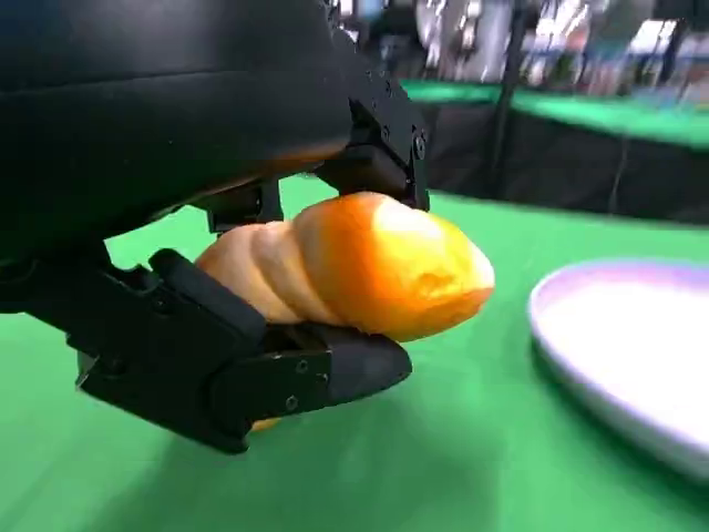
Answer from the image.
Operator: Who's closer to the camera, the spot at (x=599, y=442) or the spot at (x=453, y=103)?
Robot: Pretty sure it's the spot at (x=599, y=442).
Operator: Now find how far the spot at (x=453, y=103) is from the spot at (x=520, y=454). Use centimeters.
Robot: Estimated: 87.3 cm.
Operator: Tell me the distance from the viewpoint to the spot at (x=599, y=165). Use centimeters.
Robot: It's about 86.9 cm away.
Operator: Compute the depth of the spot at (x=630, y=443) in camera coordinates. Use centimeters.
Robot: Somewhere near 18.0 cm.
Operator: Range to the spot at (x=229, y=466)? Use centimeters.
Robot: It's roughly 16.3 cm from the lens.
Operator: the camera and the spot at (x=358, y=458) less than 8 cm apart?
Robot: No.
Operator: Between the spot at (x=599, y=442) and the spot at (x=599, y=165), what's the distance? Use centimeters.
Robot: About 83.5 cm.
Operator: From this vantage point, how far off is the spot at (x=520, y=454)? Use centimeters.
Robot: 17.3 cm from the camera.
